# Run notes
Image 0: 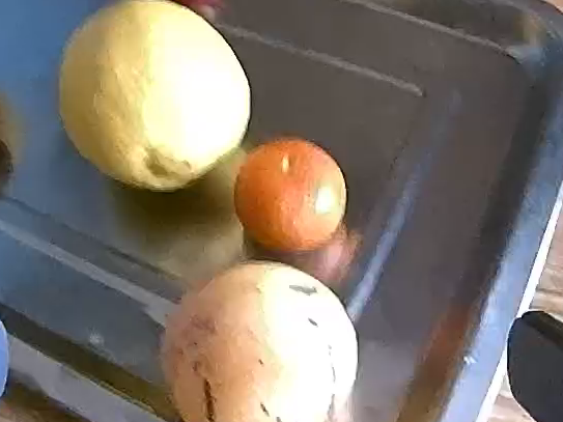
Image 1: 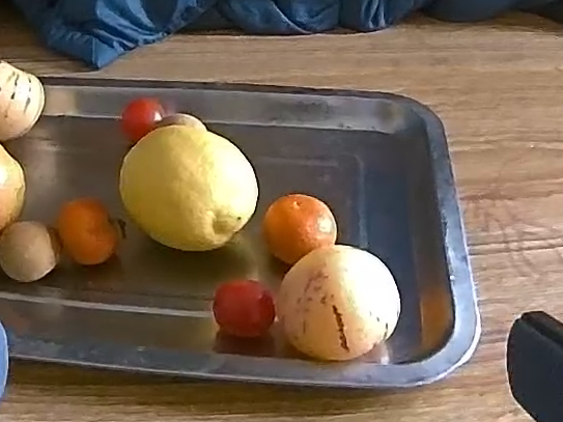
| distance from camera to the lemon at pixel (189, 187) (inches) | 12.5 |
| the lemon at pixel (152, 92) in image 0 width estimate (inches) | 2.1 |
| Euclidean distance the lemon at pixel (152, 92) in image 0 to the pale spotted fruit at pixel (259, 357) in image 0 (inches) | 3.1 |
